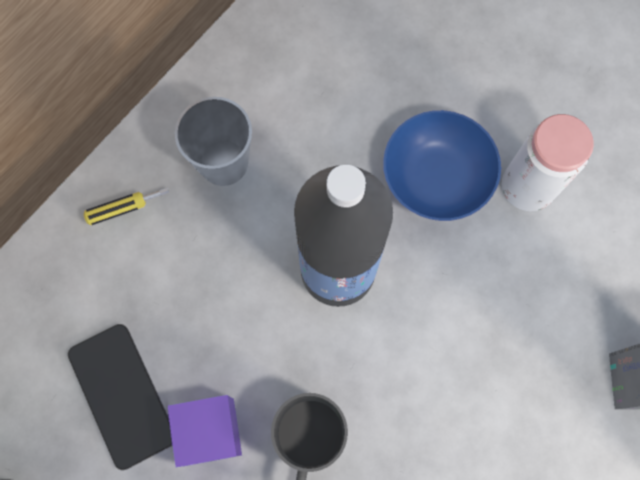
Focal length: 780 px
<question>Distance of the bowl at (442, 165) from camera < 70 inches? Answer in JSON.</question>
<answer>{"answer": true}</answer>
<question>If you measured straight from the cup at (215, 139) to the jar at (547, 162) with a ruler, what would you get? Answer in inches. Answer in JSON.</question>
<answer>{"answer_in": 15.4}</answer>
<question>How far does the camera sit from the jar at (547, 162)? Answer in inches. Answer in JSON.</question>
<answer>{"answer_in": 31.2}</answer>
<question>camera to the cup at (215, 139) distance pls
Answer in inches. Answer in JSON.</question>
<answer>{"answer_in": 37.1}</answer>
